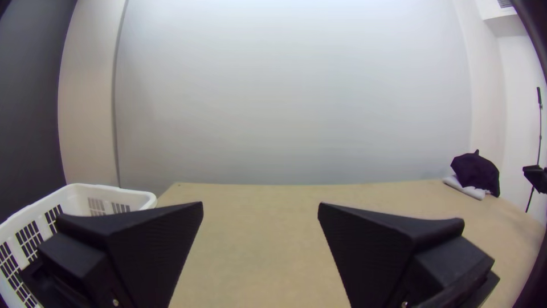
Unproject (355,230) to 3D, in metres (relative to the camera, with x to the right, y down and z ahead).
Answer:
(0.039, 0.030, 0.070)

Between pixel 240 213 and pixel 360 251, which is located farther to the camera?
pixel 240 213

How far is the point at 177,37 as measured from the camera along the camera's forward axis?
572mm

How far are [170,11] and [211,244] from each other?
0.79 m

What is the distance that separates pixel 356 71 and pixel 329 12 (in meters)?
0.25

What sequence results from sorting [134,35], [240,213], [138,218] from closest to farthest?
[138,218] → [240,213] → [134,35]

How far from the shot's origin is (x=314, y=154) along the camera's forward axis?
68.5 cm

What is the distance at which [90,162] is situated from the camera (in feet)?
2.32

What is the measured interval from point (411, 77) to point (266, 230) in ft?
2.70

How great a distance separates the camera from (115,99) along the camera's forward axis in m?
0.63

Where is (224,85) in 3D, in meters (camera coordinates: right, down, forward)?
(-0.119, -0.242, 0.624)

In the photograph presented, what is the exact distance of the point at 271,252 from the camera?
0.988ft

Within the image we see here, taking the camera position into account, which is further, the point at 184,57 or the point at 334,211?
the point at 184,57

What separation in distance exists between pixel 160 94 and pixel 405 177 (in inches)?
42.16

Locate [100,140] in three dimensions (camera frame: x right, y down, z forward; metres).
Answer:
(-0.724, -0.081, 0.676)

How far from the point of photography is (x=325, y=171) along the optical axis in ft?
2.30

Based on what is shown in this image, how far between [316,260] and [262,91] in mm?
529

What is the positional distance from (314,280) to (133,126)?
0.78 meters

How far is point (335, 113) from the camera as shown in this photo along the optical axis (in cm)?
64.7

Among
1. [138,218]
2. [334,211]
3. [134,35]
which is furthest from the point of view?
[134,35]

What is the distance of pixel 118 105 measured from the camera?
636 millimetres

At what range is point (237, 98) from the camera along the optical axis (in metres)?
0.64
